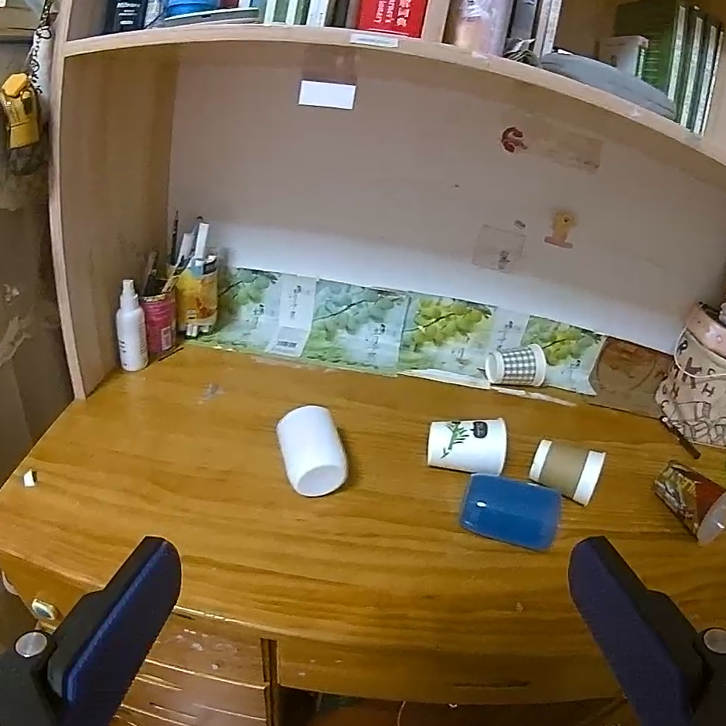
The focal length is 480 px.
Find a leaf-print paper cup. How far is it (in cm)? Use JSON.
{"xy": [461, 444], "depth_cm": 53.9}
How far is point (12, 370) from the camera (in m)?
0.502
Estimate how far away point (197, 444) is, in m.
0.536
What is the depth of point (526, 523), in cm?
45.5
